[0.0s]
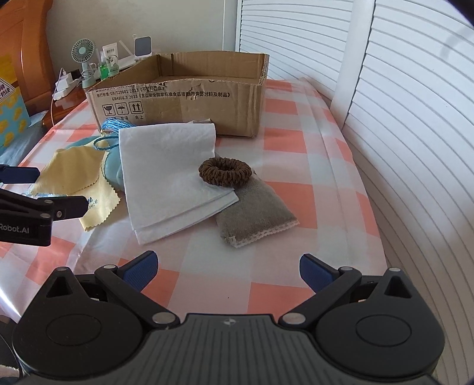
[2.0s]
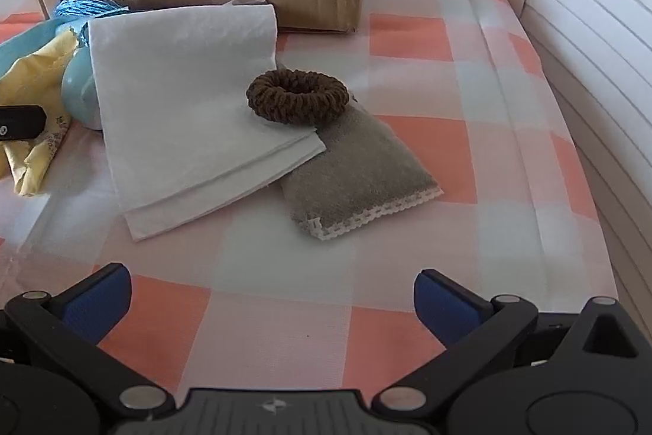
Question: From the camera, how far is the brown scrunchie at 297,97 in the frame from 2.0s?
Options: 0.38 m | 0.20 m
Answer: 0.20 m

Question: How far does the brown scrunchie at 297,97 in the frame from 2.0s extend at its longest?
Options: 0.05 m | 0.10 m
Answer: 0.05 m

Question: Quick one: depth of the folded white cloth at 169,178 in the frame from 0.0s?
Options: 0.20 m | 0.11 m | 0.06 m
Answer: 0.20 m

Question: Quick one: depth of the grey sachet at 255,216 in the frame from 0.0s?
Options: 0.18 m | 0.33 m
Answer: 0.18 m

